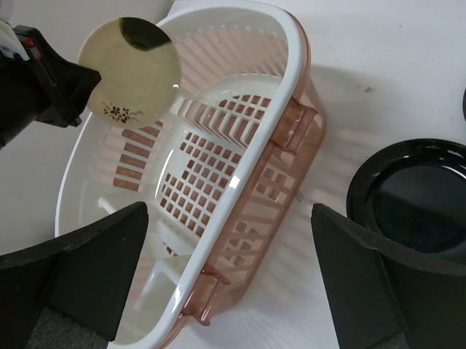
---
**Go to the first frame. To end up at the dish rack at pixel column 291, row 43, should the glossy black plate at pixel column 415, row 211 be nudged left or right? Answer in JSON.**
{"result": "left"}

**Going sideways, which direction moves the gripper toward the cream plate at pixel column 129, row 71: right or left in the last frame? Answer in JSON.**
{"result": "left"}

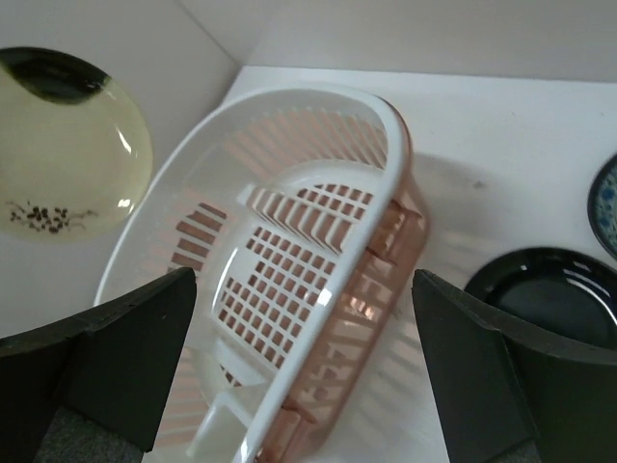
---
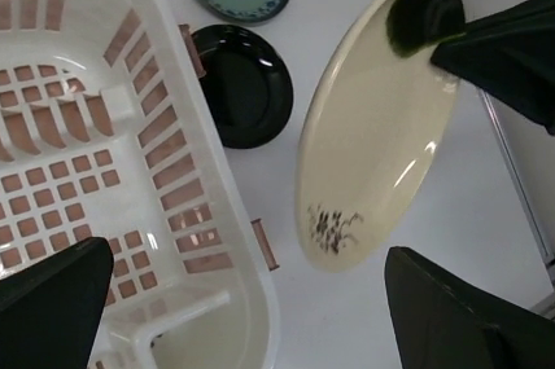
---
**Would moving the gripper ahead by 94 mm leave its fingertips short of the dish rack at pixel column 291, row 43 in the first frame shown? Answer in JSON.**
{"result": true}

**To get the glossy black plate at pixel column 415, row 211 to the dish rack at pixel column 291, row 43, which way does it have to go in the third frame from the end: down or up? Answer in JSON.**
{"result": "up"}

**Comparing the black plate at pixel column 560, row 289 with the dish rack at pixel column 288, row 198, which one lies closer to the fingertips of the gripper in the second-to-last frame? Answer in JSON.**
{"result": "black plate"}

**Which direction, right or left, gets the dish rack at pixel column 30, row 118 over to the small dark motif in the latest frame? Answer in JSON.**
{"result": "right"}

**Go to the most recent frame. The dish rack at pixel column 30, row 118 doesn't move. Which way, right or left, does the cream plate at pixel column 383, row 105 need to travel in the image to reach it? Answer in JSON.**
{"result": "left"}

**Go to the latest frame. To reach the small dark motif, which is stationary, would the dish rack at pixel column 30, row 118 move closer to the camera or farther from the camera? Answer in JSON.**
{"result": "closer"}

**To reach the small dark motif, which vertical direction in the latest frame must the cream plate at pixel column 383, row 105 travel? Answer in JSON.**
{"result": "down"}

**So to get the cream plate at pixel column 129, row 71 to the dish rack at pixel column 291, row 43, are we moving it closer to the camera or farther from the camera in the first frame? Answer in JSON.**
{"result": "closer"}

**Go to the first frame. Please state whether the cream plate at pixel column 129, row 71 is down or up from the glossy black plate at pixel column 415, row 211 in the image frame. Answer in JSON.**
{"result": "up"}

